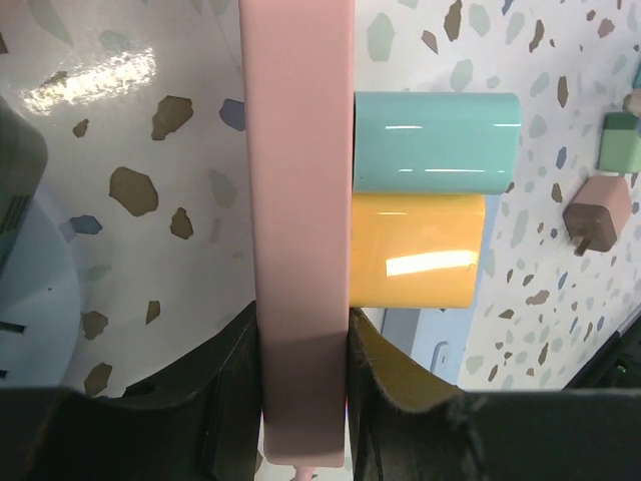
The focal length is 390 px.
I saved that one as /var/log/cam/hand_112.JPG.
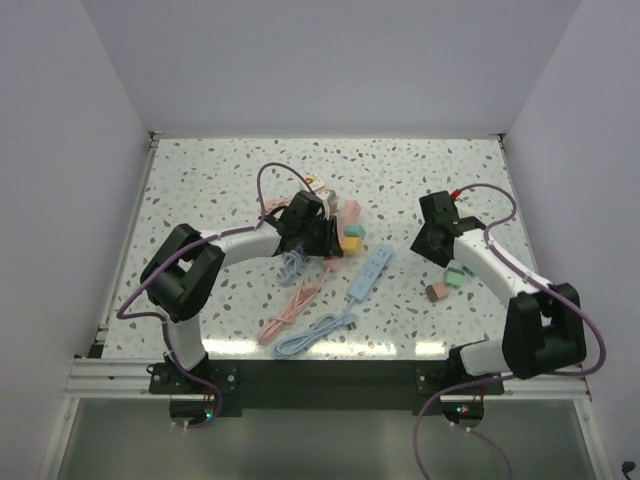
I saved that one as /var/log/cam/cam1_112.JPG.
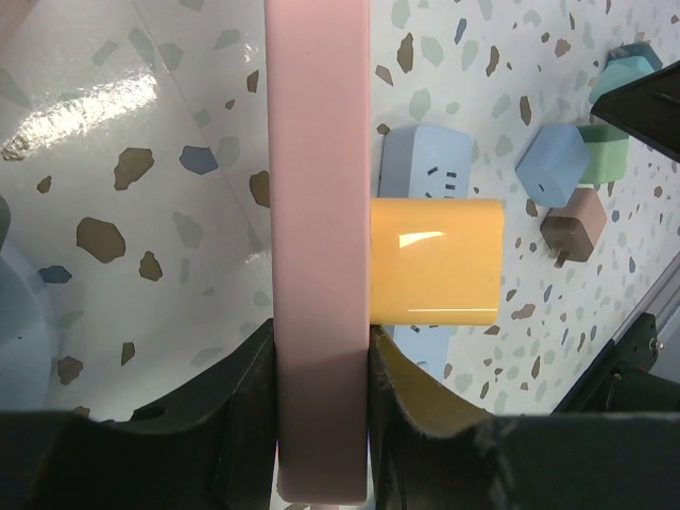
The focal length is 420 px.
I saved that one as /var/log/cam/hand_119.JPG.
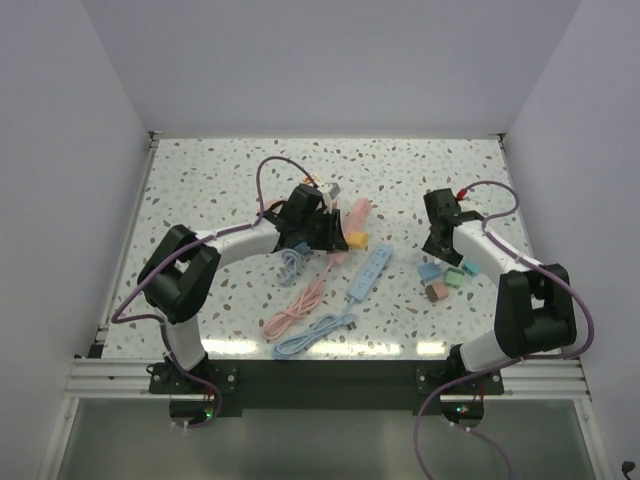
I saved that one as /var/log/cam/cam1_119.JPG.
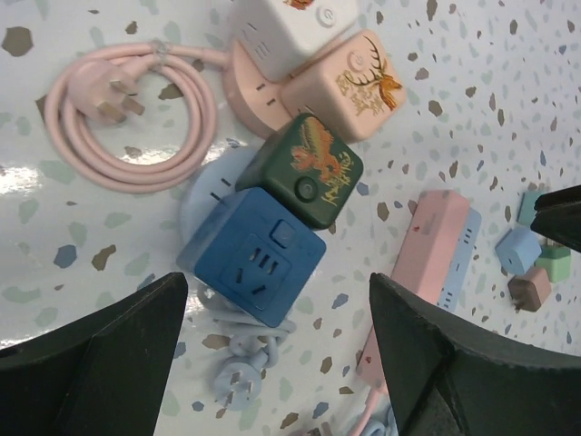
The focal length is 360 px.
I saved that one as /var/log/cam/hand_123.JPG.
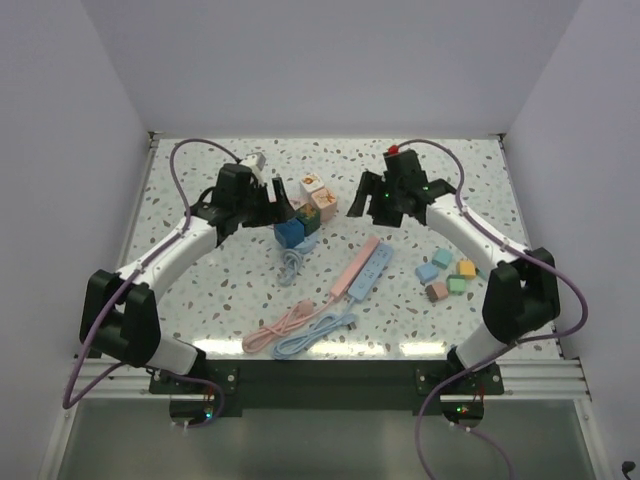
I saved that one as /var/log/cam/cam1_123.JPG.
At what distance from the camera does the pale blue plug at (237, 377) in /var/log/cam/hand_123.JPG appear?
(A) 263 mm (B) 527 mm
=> A
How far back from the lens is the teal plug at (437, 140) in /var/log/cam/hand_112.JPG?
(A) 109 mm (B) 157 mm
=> A
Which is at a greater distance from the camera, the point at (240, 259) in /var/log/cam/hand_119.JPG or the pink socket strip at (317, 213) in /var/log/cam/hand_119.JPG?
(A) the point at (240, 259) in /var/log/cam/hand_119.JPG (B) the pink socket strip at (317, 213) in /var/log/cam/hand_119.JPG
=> A
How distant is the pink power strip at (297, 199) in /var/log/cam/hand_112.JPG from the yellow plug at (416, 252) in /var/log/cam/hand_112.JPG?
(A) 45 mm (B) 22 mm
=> A
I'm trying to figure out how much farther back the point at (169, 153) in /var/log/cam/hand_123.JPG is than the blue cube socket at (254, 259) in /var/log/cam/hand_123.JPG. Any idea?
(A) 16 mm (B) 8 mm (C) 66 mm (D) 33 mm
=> C
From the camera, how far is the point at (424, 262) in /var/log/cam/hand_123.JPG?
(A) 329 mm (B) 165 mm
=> A
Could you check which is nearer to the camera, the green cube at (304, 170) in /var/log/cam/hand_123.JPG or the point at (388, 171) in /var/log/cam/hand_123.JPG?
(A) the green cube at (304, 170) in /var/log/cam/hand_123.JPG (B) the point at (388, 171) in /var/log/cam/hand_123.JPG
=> A
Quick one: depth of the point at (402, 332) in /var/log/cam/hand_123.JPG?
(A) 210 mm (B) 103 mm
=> B
